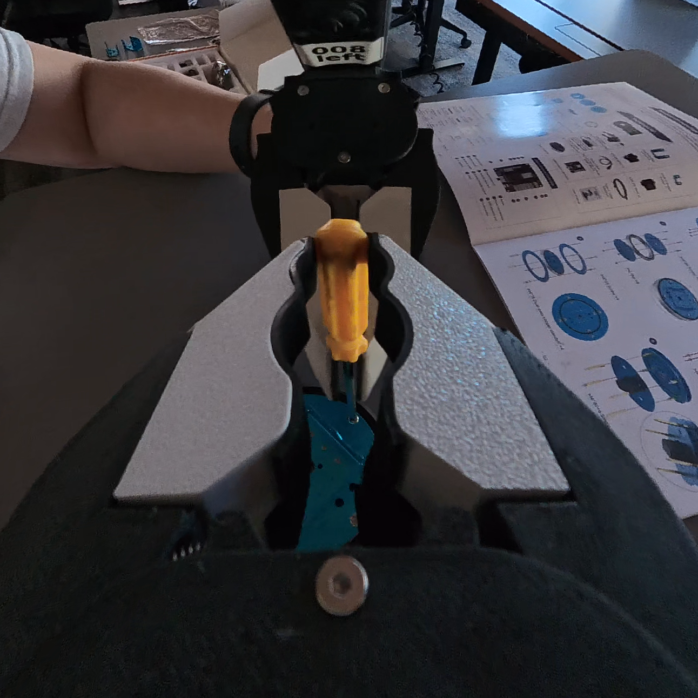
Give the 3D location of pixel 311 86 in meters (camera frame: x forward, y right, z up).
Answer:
(0.200, -0.019, 0.132)

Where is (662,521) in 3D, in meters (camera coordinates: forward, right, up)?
(0.065, 0.043, -0.023)

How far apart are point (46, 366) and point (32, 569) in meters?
0.271

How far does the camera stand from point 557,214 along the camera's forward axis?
1.166ft

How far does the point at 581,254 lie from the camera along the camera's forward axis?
0.341 m

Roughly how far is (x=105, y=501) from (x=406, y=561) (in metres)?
0.043

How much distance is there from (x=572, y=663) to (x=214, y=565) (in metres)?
0.040

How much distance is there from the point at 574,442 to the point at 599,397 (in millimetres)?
248

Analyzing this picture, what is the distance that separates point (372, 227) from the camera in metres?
0.202

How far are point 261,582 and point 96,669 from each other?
1.7cm

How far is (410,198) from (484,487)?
0.163m

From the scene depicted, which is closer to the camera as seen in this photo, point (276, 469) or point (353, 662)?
point (353, 662)

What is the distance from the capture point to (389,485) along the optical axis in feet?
0.793

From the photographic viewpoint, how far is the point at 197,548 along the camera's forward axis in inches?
2.70

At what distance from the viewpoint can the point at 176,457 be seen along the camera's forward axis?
7.2 centimetres

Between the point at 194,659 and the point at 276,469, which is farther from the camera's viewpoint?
the point at 276,469

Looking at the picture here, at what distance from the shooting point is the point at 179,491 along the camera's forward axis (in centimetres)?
6.8

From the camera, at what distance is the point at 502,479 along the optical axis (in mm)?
69

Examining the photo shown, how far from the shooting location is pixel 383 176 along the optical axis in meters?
0.203

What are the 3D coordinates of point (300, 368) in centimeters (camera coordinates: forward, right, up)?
(29.1, -3.2, -1.0)
